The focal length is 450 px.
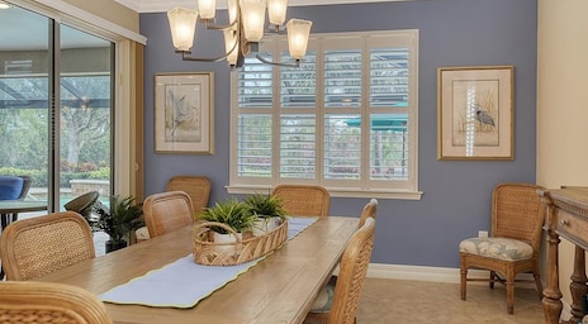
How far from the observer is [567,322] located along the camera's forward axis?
103 inches

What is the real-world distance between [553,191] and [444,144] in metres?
1.79

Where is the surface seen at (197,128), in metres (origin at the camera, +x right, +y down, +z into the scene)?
(-0.99, -0.34, 4.59)

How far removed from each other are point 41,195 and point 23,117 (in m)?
0.64

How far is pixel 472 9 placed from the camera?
3954 mm

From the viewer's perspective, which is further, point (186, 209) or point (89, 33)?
point (89, 33)

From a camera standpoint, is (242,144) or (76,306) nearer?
(76,306)

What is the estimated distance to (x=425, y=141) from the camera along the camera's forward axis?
4.08 m

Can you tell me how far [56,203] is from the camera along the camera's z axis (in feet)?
12.3

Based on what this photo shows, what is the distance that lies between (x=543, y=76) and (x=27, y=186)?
4275 millimetres

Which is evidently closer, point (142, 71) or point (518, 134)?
point (518, 134)

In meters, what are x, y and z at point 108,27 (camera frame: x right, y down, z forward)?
(-1.70, -1.24, 4.13)

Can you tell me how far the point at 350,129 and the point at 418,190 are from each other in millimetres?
848

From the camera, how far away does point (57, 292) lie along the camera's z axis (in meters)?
0.84

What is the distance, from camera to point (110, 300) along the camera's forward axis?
4.39ft

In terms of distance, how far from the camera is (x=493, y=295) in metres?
3.64

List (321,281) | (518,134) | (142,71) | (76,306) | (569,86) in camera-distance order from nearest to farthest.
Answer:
(76,306)
(321,281)
(569,86)
(518,134)
(142,71)

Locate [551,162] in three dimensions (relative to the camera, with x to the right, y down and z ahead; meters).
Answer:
(2.01, 0.00, 3.44)

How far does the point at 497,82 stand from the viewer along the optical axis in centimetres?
390

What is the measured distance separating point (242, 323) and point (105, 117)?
3.81 metres

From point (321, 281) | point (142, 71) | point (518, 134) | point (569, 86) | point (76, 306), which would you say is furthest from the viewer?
point (142, 71)

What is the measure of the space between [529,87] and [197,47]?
3.17 meters

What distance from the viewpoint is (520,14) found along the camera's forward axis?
3.87 meters
